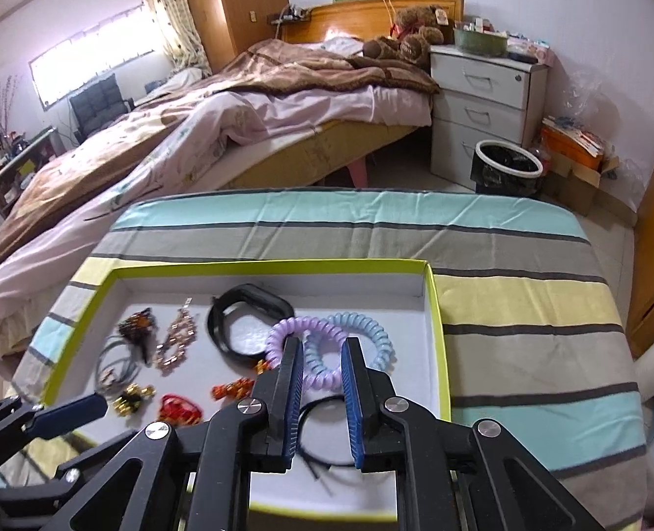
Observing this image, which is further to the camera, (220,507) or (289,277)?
(289,277)

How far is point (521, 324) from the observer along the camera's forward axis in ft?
0.583

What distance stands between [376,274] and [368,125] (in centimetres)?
86.1

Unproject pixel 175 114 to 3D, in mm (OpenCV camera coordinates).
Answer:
(-620, -631, 1025)

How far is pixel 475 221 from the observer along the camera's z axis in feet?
0.833

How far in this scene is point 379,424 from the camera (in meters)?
0.074

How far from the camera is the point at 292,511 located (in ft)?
0.321

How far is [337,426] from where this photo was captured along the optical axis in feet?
0.502

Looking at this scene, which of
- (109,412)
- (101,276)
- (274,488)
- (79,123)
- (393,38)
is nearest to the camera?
(274,488)

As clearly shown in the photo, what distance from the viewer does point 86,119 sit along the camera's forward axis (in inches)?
65.16

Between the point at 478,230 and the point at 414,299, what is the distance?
4.05 inches

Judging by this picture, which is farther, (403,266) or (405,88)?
(405,88)

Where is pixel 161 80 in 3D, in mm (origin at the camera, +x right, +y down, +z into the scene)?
(-1477, -1686, 2049)

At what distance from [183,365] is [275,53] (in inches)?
76.54

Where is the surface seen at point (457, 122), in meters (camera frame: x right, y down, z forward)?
(0.507, -0.556, 1.004)

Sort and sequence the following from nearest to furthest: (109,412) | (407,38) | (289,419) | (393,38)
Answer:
1. (289,419)
2. (109,412)
3. (407,38)
4. (393,38)

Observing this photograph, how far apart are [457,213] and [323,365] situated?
0.188 m

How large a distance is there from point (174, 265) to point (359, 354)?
0.600 feet

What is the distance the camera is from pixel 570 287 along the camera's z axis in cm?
18.8

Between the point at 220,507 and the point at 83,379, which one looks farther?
the point at 83,379

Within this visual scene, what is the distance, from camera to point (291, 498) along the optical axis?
125 millimetres

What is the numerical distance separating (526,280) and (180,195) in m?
0.393

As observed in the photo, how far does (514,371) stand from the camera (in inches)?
6.17
